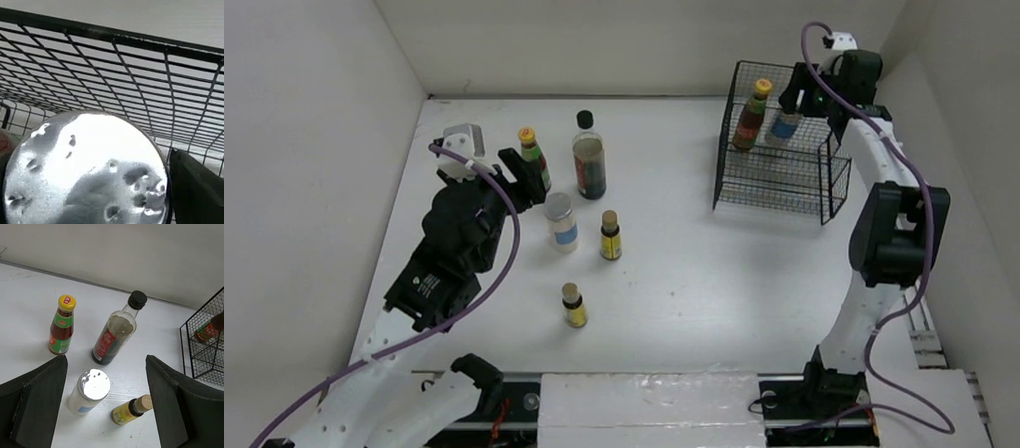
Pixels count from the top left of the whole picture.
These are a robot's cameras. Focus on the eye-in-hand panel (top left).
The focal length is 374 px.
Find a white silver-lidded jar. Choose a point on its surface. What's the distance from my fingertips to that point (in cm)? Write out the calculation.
Where the fingertips would meet: pixel (93, 159), depth ≈ 14.9 cm
White silver-lidded jar: pixel (86, 198), depth ≈ 11.5 cm
Ahead = object depth - fingertip depth = 11.5 - 14.9 = -3.4 cm
Right of the fingertips ≈ -0.1 cm
Down from the fingertips ≈ 0.8 cm
Distance = √(ahead² + right² + down²) = √((-3.4)² + (-0.1)² + 0.8²) = 3.5 cm
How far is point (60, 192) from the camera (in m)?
0.115
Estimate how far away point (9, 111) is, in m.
0.346
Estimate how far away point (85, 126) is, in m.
0.117
